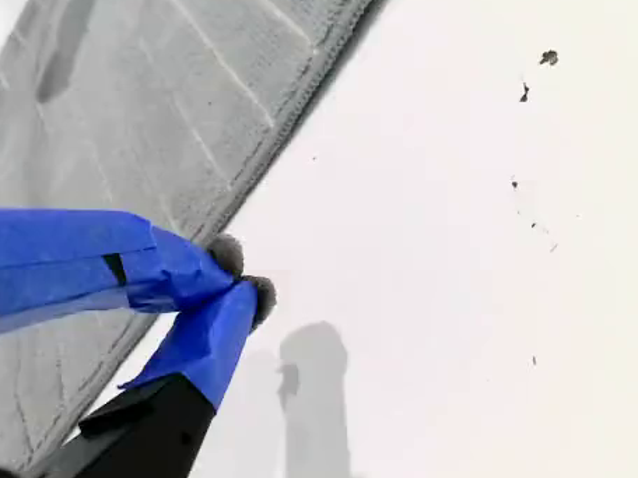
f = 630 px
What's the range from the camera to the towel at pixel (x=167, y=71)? 9.8 inches
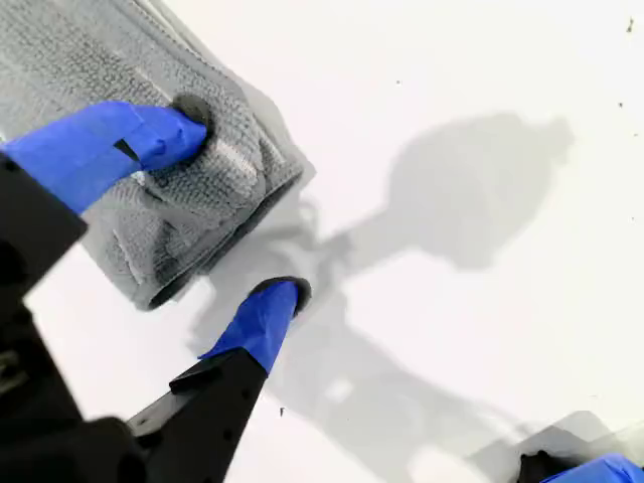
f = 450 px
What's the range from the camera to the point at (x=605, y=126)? 5.5 inches
